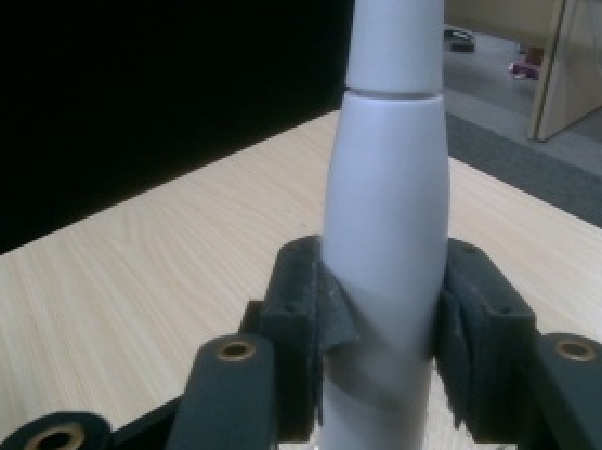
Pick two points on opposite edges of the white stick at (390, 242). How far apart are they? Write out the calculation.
Physical span ≈ 2.3 cm
Endpoints: (323, 241), (444, 243)
Span in pixels = √((444 - 323)² + (243 - 241)²) = 121 px
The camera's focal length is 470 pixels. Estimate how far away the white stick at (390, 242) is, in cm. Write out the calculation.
Depth = focal length · physical span / span in pixels = 470 · 2.3 / 121 = 8.9 cm
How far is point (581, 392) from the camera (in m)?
0.061
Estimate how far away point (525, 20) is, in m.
1.611
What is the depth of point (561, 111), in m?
1.755
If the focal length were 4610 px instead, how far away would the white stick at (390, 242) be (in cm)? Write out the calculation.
Depth = focal length · physical span / span in pixels = 4610 · 2.3 / 121 = 87.6 cm
